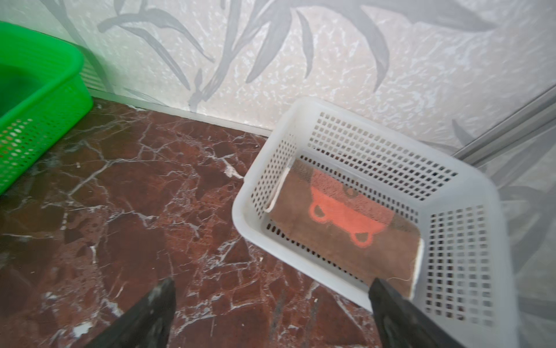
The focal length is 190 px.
> If I'm looking through this camera, how far away is the white basket at x=240, y=217, in inches? Round it.
About 10 inches
> Which sits in front relative to the camera, the point at x=72, y=22 or the point at x=253, y=287?
The point at x=253, y=287
> How far apart, point to point, are the point at x=199, y=180 and the white basket at x=240, y=217, in inches? Round it.
About 7 inches
> Say the depth of the point at x=416, y=154. In inches, please. Round it.
About 13 inches
> How far into the scene is the point at x=501, y=258, counting from the camera, in inches? Round it.
About 10 inches
> Measure the straight-line distance from the point at x=261, y=159 to the point at x=416, y=154. In inches, please. Round it.
About 11 inches
